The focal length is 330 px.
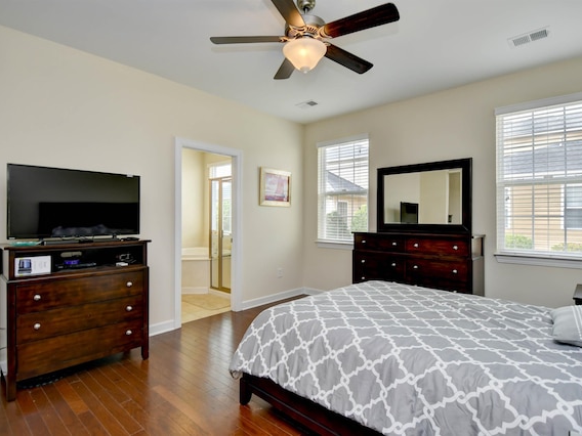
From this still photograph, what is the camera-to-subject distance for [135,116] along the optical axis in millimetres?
3505

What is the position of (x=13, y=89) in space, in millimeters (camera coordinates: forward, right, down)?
(2796, -2292, -1065)

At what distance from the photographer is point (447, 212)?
3.84m

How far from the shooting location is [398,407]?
56.9 inches

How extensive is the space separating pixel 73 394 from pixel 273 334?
1.60 meters

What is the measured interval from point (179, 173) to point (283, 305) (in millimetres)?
2291

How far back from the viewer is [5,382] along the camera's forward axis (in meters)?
2.55

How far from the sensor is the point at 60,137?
3.03m

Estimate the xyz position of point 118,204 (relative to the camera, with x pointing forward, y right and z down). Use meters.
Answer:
(3.11, -1.60, -0.13)

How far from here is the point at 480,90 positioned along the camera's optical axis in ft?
12.1

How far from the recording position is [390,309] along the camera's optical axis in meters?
2.17

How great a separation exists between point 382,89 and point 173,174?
2.66 m

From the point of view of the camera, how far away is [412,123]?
13.9ft

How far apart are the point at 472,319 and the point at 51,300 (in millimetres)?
2966

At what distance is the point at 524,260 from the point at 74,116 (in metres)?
4.67

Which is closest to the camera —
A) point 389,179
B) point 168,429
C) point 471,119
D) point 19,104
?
point 168,429

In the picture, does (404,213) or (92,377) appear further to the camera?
(404,213)

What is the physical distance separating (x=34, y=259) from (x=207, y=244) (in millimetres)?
4023

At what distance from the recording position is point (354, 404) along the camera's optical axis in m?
1.59

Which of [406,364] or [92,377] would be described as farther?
[92,377]

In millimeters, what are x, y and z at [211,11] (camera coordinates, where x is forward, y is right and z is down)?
(2481, -592, -1546)

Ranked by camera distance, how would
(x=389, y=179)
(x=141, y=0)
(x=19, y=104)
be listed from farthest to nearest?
(x=389, y=179) > (x=19, y=104) > (x=141, y=0)
